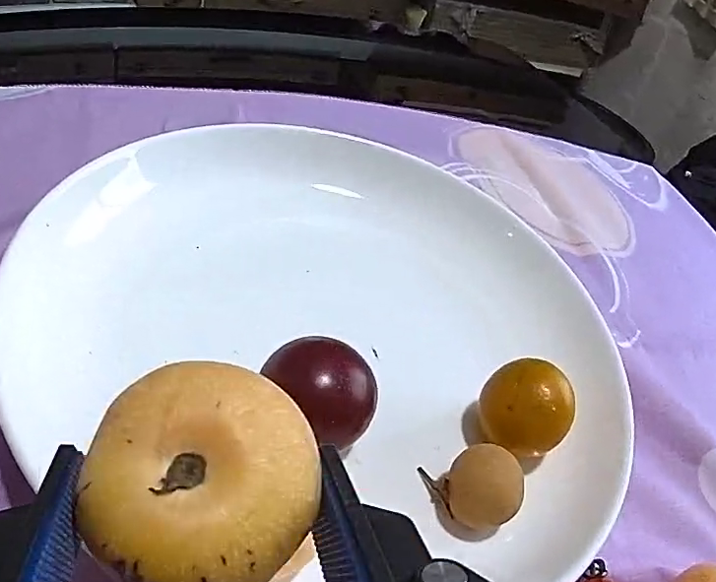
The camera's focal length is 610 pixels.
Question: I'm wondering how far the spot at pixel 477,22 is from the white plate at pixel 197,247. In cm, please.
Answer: 129.4 cm

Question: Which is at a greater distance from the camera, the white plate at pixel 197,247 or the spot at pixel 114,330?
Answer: The white plate at pixel 197,247

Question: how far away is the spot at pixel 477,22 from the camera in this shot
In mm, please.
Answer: 1340 mm

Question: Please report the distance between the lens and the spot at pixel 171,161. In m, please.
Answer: 0.277 m

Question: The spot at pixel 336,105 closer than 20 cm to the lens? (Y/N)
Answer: N

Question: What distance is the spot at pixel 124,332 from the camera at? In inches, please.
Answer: 8.7 in

